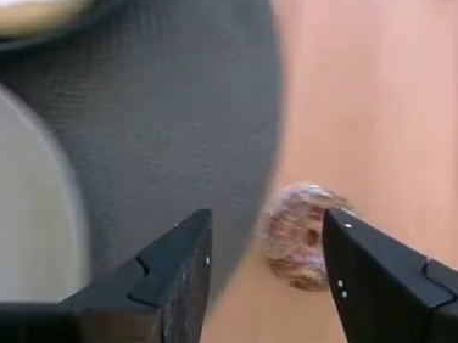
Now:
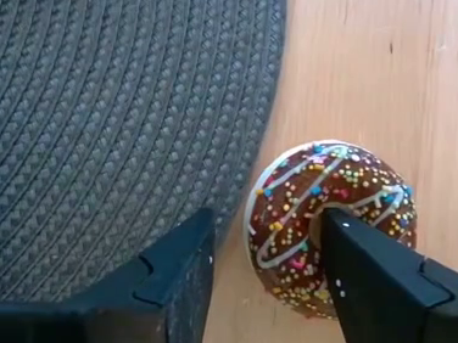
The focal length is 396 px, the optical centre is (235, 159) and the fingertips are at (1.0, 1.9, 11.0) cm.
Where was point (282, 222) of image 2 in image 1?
[285, 231]
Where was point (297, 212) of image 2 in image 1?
[293, 226]
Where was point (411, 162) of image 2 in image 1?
[363, 199]
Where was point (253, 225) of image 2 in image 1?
[267, 234]
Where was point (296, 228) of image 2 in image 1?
[292, 235]
